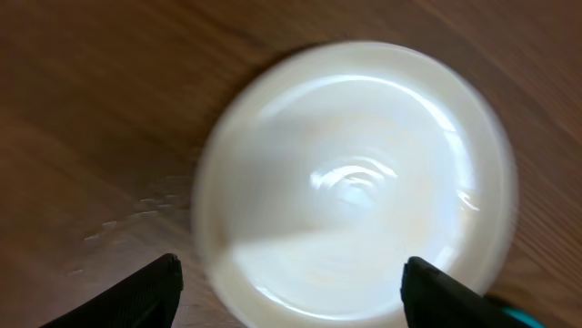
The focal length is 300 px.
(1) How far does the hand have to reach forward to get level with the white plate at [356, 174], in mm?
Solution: around 100 mm
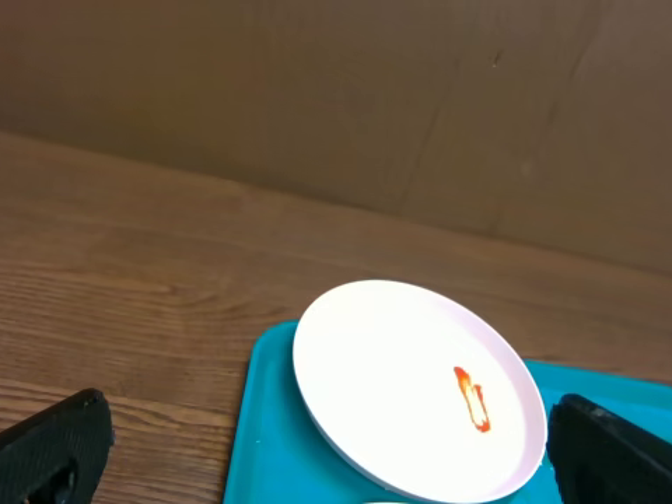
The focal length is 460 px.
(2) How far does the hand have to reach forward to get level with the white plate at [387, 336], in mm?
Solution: around 234 mm
